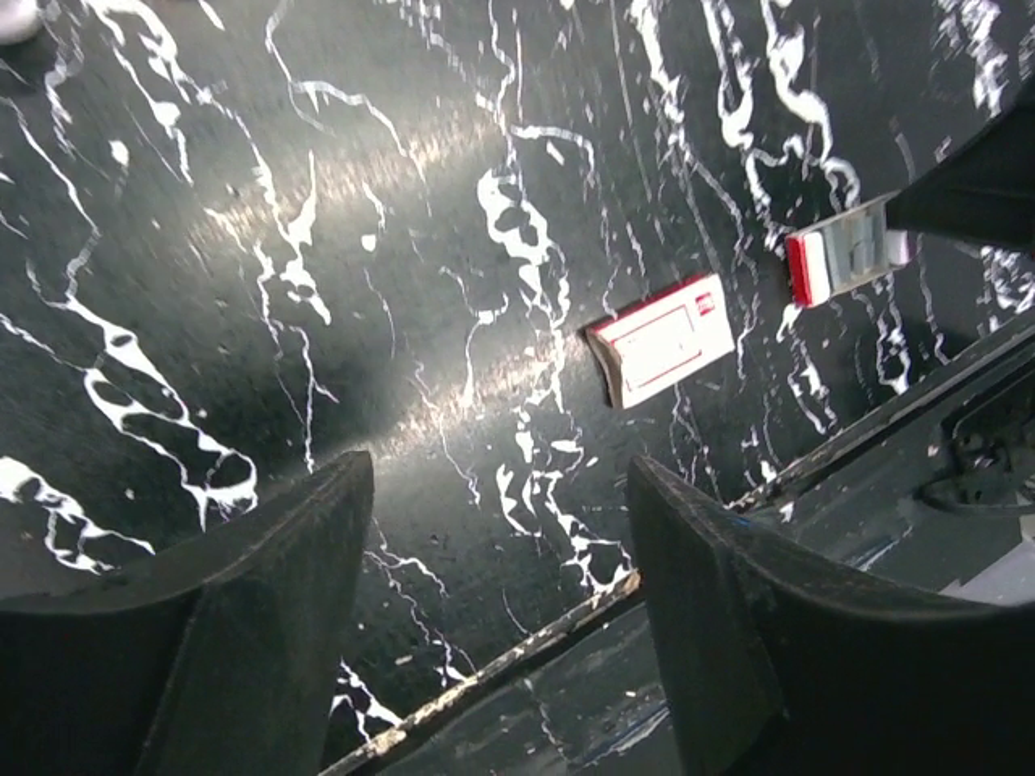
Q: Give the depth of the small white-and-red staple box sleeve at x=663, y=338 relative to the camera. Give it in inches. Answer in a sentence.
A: It's roughly 11.5 inches from the lens.
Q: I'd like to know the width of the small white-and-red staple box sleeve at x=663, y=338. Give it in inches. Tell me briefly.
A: Around 1.6 inches, I'd say.
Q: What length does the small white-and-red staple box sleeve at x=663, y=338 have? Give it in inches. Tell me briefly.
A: close to 2.7 inches
